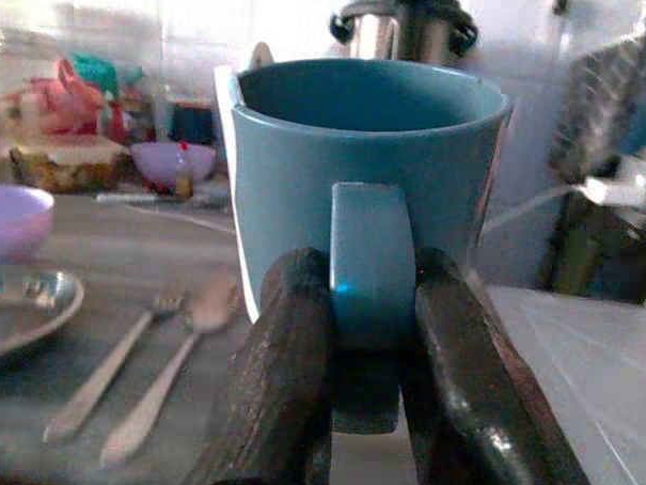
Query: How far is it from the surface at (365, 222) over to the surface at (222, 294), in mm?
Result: Just about 344 millimeters.
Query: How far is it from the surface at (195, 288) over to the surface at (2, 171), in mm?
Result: Just about 440 millimeters.
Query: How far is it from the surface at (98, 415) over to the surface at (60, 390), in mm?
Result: Just about 38 millimeters.
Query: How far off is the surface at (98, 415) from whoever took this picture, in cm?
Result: Depth: 25.1 centimeters.
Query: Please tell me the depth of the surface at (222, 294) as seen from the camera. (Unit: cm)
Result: The depth is 40.4 centimeters.
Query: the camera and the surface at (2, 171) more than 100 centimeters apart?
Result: no
